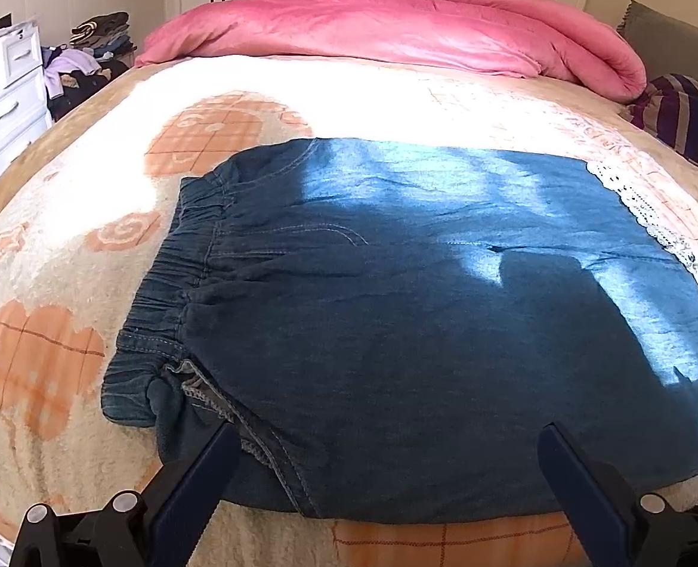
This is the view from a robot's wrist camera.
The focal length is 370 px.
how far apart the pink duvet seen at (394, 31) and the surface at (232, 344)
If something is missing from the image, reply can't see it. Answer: Around 32.7 in.
